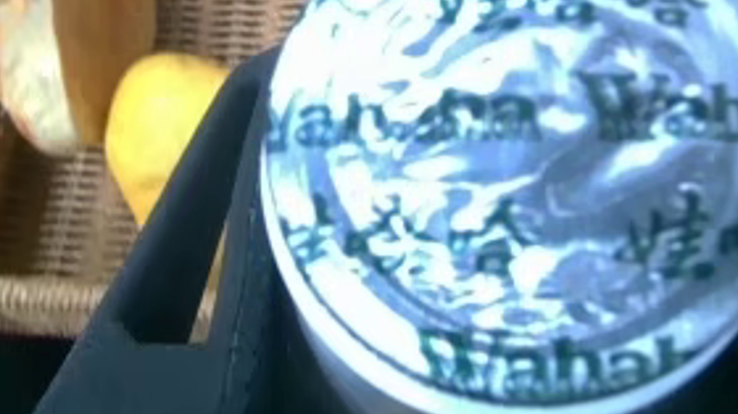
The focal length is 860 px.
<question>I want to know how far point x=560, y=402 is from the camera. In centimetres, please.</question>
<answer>The depth is 6.7 centimetres.</answer>
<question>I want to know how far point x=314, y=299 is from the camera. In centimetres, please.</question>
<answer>The depth is 7.2 centimetres.</answer>
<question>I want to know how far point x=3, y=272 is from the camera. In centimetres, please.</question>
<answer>The depth is 34.4 centimetres.</answer>
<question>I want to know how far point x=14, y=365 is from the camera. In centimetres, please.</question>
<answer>The depth is 33.6 centimetres.</answer>
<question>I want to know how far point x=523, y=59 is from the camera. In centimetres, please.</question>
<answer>The depth is 7.0 centimetres.</answer>
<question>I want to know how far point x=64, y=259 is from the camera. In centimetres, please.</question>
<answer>The depth is 34.3 centimetres.</answer>
